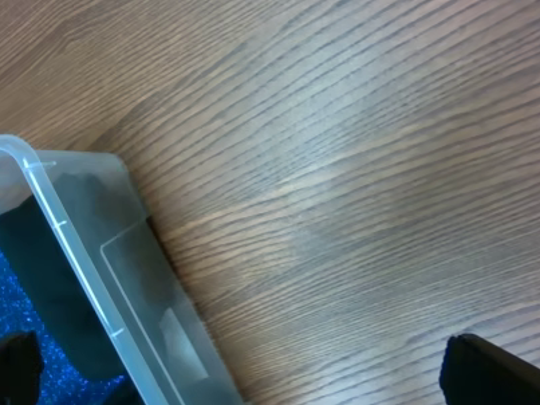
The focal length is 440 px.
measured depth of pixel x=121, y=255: 13.0 in
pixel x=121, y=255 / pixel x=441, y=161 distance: 10.2 in
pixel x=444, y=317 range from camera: 14.6 in
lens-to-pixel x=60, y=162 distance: 12.2 in
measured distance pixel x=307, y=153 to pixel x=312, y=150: 0.2 in
